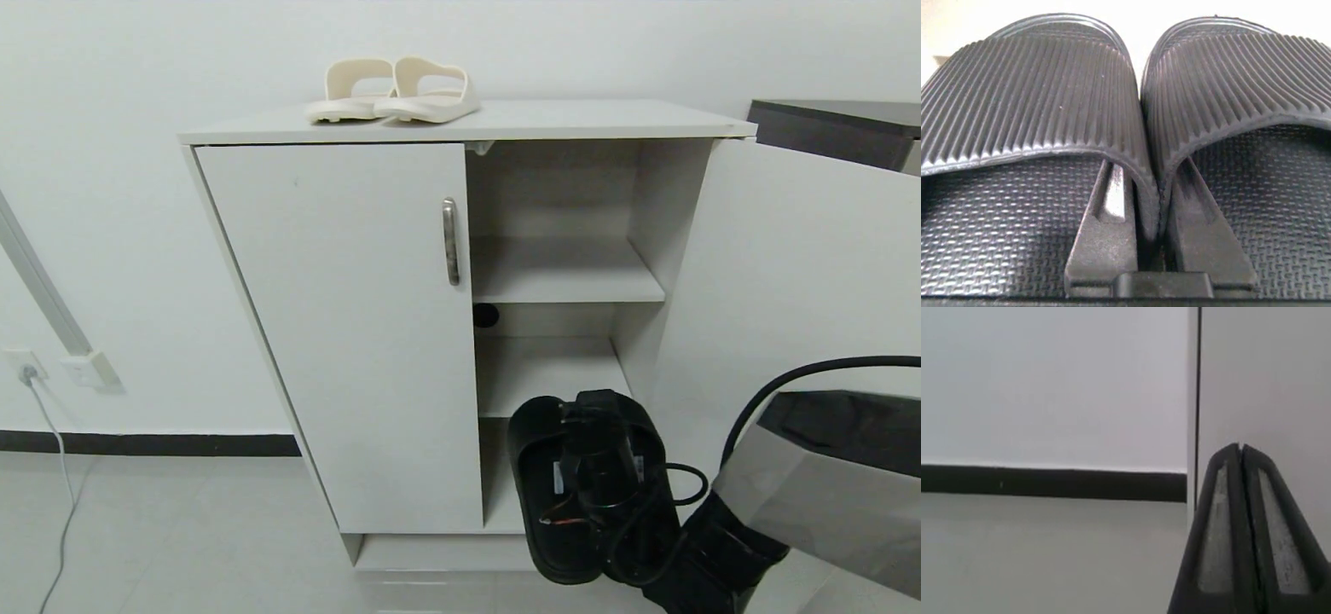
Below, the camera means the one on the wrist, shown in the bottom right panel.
the spot at pixel (1158, 412) or the cabinet at (1327, 380) nearer to camera
=> The cabinet at (1327, 380)
Which is closer: the spot at pixel (1327, 460), the spot at pixel (1150, 422)?
=> The spot at pixel (1327, 460)
Between the cabinet at (1327, 380) and the spot at pixel (930, 457), what's the distance?
=> 27.1 in
camera to the spot at pixel (930, 457) distance pls
=> 32.9 in
